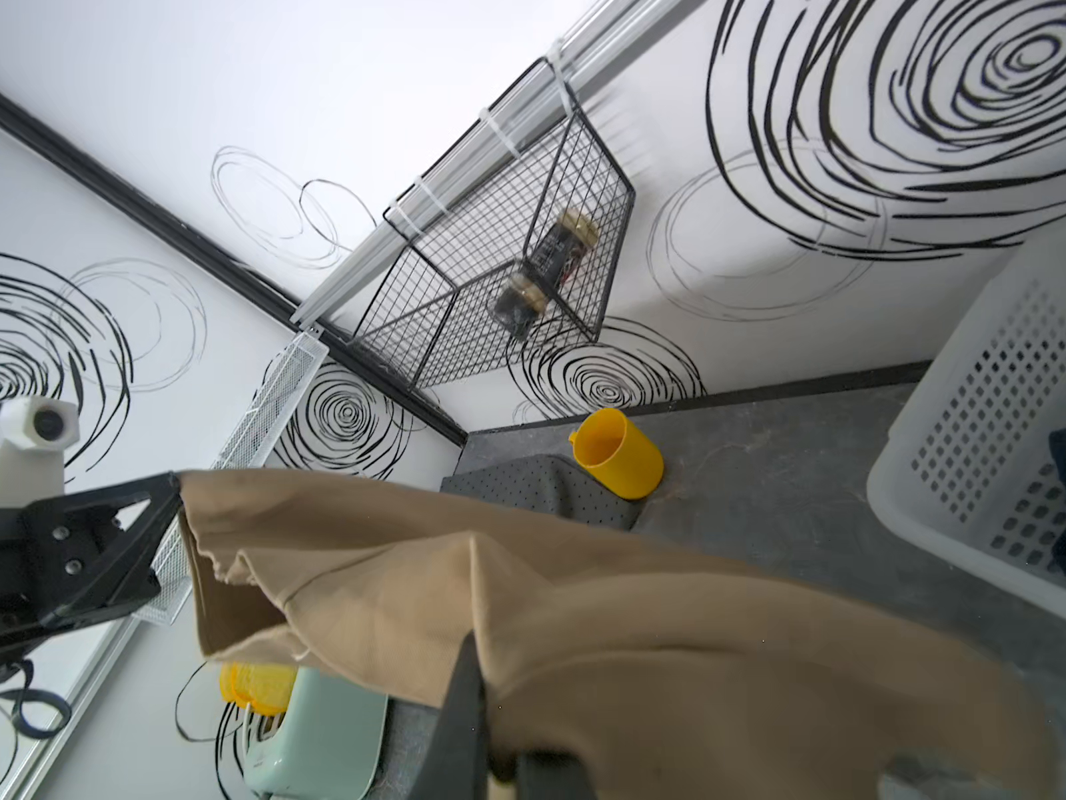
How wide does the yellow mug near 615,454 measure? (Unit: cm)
7.9
